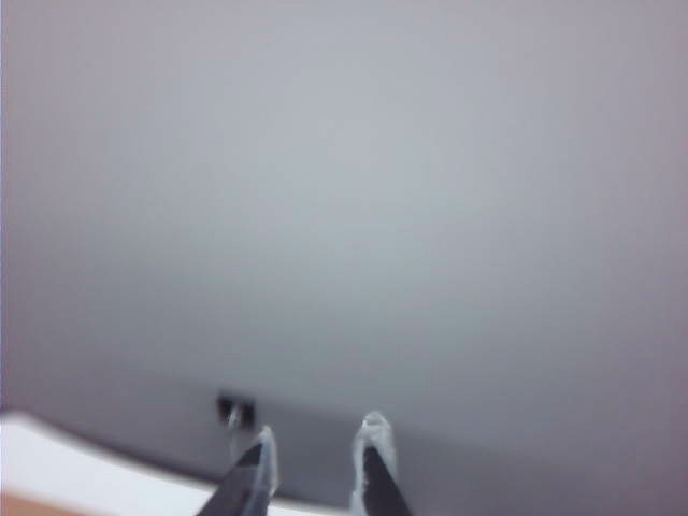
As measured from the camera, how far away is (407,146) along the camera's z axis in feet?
1.905

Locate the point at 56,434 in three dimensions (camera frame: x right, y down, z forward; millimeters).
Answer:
(-408, 248, 681)

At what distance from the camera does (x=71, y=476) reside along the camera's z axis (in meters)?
0.633

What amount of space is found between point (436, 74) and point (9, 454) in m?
0.733

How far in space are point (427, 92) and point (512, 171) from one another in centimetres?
13.4

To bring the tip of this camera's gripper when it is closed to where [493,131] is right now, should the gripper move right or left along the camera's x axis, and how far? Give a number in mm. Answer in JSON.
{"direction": "right", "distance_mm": 173}

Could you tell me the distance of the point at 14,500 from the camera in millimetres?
600

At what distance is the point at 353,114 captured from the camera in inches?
22.74

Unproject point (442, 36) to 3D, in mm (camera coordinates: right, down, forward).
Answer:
(100, -240, 534)

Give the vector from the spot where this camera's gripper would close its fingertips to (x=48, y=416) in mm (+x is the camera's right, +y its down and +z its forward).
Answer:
(-450, 207, 651)

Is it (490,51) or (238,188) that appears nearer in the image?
(490,51)

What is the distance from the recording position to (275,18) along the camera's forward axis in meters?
0.553

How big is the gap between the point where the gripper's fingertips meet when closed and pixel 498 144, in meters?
0.528

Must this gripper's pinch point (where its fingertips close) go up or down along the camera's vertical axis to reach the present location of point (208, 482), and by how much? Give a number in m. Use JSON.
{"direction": "down", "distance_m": 0.255}

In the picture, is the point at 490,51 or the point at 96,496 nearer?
the point at 490,51

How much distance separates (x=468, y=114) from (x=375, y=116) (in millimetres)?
106

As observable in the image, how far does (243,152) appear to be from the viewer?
0.616m

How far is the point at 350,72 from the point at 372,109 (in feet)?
0.155

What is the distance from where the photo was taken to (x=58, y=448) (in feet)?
2.175

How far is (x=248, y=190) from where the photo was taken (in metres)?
0.634

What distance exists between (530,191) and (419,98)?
17.0cm

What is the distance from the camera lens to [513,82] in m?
0.538

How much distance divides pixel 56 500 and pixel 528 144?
28.05 inches

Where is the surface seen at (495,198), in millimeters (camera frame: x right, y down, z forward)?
(173, -70, 586)
